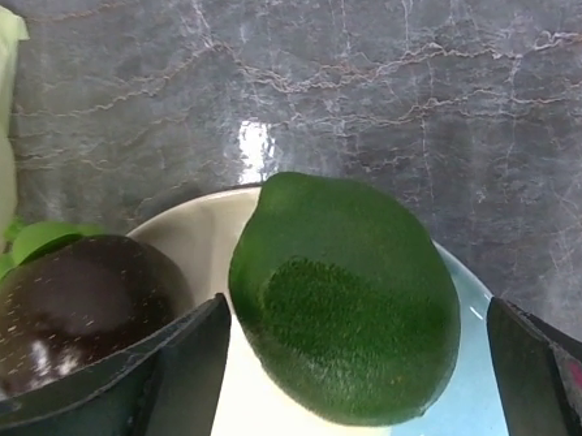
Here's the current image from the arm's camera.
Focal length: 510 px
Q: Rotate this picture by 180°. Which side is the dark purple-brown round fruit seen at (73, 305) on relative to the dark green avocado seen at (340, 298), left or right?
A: right
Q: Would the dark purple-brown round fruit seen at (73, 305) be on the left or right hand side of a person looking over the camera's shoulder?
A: left
